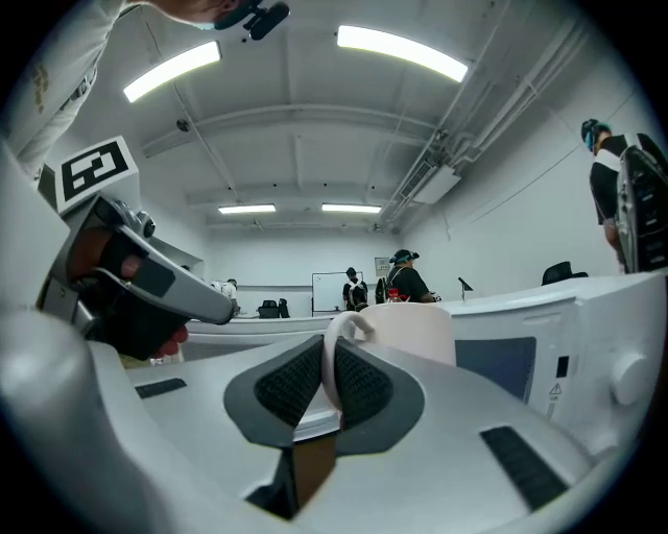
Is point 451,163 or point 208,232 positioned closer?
point 451,163

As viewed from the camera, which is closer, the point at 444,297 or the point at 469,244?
the point at 469,244

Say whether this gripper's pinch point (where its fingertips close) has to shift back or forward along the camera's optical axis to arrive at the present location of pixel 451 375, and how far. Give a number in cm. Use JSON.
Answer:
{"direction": "back", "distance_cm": 6.5}

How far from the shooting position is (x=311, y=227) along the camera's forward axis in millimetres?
4295

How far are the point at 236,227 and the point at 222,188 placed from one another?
1.303 metres

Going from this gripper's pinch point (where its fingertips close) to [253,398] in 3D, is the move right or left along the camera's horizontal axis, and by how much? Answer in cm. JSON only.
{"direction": "left", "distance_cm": 1.8}

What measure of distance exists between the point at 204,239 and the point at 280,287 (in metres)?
2.549

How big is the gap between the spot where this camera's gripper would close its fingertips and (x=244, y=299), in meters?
4.409

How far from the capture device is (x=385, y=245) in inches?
170.97

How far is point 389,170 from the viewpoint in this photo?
2.751 meters

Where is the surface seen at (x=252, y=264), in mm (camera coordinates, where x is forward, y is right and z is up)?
(3953, -2164, -42)

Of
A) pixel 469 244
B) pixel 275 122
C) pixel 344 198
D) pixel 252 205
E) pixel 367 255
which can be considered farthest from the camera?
pixel 367 255

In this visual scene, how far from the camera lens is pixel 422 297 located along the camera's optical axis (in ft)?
3.984

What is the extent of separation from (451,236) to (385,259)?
1.890 meters

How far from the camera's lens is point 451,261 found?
258.5 cm

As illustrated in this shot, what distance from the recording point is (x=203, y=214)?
3.481m

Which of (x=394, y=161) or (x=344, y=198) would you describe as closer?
(x=394, y=161)

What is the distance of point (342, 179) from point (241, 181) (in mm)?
2122

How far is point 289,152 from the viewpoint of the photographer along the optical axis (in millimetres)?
2343

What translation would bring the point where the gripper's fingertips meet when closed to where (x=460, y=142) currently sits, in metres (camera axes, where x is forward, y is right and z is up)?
(1.440, 1.824, 1.771)

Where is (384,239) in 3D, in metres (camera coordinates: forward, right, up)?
(4.390, 1.478, 0.676)

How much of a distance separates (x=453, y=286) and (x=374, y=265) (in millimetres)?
2052

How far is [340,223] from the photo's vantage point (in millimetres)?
4086

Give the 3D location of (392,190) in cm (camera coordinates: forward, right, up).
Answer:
(328.9, 136.1, 165.2)

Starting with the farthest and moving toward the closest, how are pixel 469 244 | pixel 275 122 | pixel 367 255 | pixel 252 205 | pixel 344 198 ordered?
1. pixel 367 255
2. pixel 344 198
3. pixel 252 205
4. pixel 469 244
5. pixel 275 122

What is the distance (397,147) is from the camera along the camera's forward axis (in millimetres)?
2239

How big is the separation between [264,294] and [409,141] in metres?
4.422
